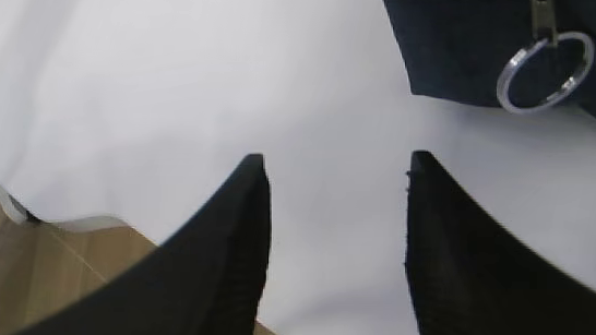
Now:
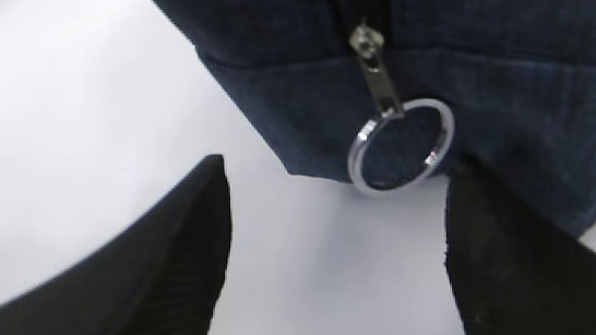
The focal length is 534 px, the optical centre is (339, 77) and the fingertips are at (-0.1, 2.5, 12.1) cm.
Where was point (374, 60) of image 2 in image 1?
out of view
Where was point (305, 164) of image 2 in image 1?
[438, 84]
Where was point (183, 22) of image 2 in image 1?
out of view
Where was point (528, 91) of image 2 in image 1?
out of view
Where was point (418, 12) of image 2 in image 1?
out of view
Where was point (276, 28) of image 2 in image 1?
out of view
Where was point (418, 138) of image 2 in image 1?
[555, 67]
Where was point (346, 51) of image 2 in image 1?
out of view
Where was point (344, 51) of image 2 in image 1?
out of view
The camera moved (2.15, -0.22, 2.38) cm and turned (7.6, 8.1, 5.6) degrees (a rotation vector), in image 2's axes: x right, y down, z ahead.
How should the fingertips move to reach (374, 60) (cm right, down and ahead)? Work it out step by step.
In image 1: out of view, so can't triangulate
Depth by eye ≈ 11.2 cm
Right of the camera = (x - centre x) × depth / focal length = (374 - 339) × 11.2 / 534 = 0.7 cm
Down from the camera = (y - centre y) × depth / focal length = (60 - 77) × 11.2 / 534 = -0.4 cm
From the fingertips = (right, down, depth) - fingertips = (0.7, -0.4, 11.2) - (-0.1, 2.5, 12.1) = (0.8, -2.9, -0.9) cm
Would closing now pinch that exact spot? no
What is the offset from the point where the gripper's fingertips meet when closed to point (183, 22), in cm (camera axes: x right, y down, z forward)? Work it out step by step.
In image 1: out of view, so can't triangulate
Depth by eye ≈ 10.9 cm
Right of the camera = (x - centre x) × depth / focal length = (183 - 339) × 10.9 / 534 = -3.2 cm
Down from the camera = (y - centre y) × depth / focal length = (22 - 77) × 10.9 / 534 = -1.1 cm
From the fingertips = (right, down, depth) - fingertips = (-3.2, -1.1, 10.9) - (-0.1, 2.5, 12.1) = (-3.1, -3.6, -1.2) cm
Would closing now pinch that exact spot? no
